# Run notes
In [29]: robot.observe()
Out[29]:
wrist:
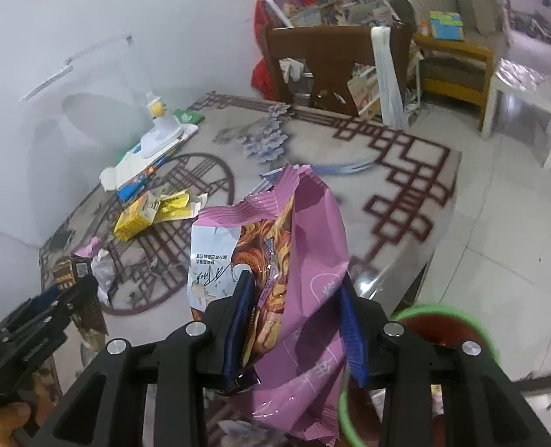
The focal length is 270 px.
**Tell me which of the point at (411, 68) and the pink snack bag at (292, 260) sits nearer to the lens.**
It's the pink snack bag at (292, 260).

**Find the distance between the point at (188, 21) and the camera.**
Close to 740 mm.

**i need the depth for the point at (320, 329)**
That's 109 mm.

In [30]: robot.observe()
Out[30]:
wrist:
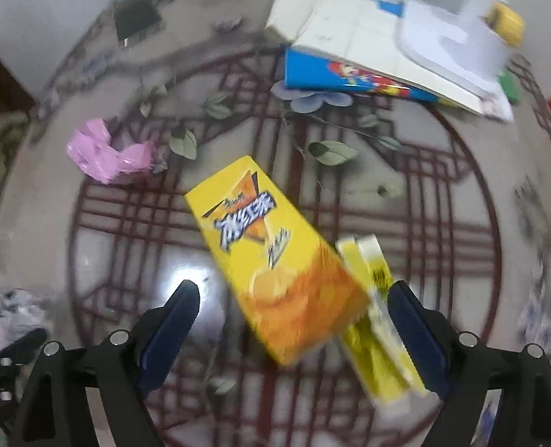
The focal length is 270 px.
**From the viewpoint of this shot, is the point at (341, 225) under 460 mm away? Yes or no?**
yes

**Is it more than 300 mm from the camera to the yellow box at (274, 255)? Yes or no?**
no

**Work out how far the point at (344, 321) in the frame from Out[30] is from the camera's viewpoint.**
Maybe 121 mm.

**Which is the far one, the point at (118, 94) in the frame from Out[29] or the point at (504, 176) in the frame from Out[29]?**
The more distant is the point at (504, 176) in the frame from Out[29].

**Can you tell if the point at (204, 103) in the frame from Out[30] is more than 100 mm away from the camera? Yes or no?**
yes

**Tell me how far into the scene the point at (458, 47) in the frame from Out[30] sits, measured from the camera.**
216 mm.

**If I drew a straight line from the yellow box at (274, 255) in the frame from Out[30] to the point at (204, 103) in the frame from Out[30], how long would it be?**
184 mm

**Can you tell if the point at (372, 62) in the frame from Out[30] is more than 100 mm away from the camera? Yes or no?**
yes

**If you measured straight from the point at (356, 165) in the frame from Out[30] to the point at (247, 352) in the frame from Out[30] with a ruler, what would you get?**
178 mm

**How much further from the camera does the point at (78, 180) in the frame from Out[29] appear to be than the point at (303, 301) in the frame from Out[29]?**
Around 638 mm deeper.

